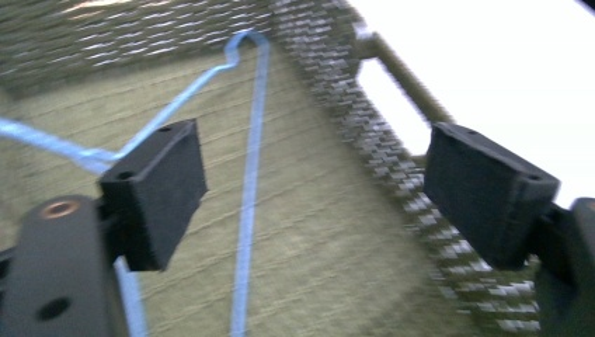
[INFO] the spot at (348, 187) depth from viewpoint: 27 centimeters
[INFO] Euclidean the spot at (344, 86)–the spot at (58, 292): 26 centimeters
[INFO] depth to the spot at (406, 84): 20 centimeters
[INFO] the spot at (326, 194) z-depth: 27 centimeters
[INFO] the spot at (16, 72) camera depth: 25 centimeters
